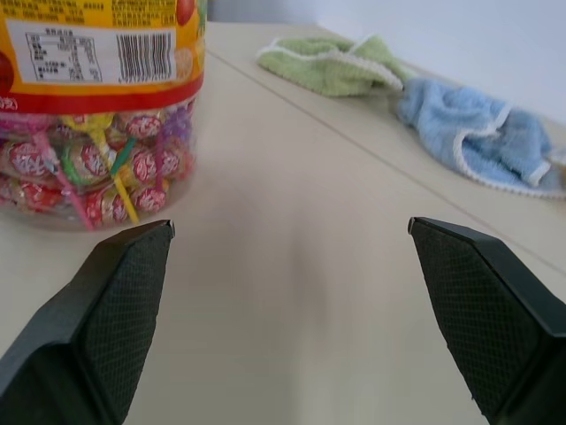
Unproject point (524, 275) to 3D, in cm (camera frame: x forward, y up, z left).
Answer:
(6.4, -1.3, -4.7)

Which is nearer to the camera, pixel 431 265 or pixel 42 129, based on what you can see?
pixel 431 265

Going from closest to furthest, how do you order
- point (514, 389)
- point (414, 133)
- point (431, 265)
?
point (514, 389)
point (431, 265)
point (414, 133)

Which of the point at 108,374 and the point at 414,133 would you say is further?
the point at 414,133

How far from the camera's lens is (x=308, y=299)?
17.5 centimetres

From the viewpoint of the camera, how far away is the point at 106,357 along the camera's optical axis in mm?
62

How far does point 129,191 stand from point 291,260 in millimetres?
98

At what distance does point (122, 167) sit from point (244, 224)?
76mm

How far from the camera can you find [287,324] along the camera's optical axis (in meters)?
0.162

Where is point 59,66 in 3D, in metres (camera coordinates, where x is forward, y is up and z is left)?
(0.136, 0.055, 0.085)

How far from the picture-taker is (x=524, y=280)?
63mm

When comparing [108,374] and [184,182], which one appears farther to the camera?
[184,182]

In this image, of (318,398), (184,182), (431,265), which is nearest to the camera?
(431,265)

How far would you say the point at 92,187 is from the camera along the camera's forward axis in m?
0.182

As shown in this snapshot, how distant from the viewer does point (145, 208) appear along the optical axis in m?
0.203

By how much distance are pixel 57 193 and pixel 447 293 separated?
0.600 feet

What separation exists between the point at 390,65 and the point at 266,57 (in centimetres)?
16.4

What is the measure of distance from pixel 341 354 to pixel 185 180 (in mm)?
140

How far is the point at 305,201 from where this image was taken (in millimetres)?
244

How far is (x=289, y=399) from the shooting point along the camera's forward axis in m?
0.135

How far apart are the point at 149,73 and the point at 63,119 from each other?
0.140 ft

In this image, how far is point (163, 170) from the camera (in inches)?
7.92

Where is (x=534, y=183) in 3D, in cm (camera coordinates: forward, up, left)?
(31.8, 2.2, -24.0)
